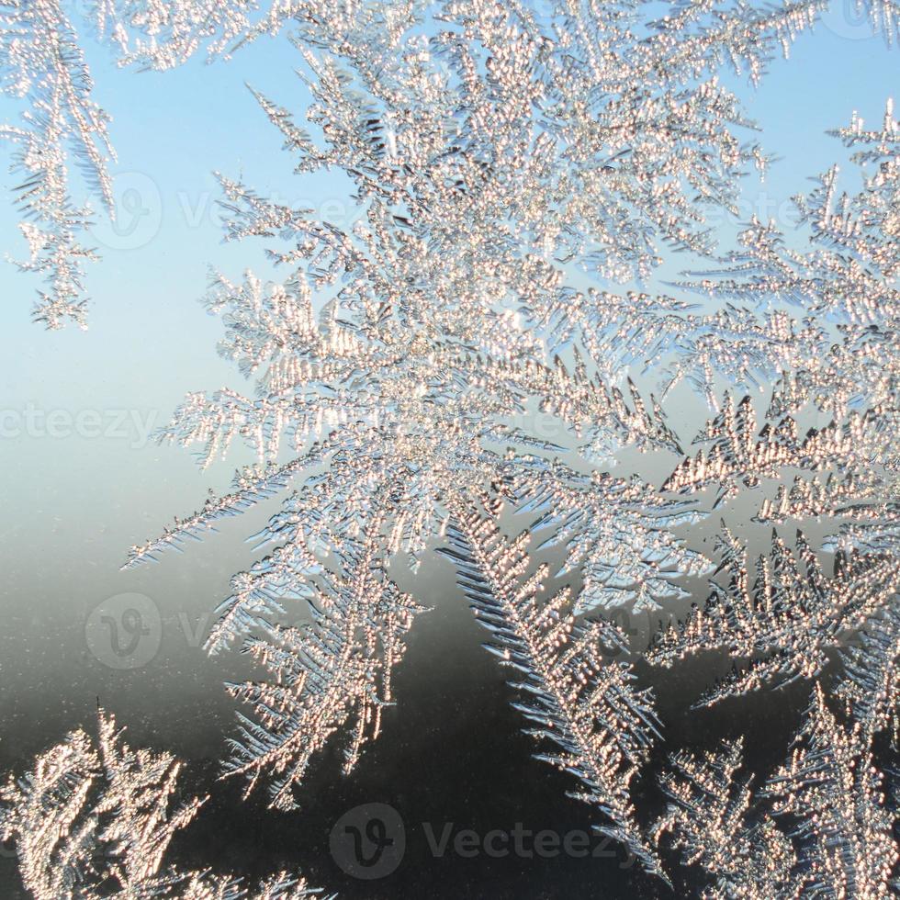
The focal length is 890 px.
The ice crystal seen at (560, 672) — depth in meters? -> 0.073
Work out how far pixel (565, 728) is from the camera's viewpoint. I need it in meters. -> 0.073
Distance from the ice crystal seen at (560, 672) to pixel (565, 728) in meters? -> 0.005
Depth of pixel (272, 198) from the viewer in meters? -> 0.074
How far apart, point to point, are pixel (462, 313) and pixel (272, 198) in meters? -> 0.019
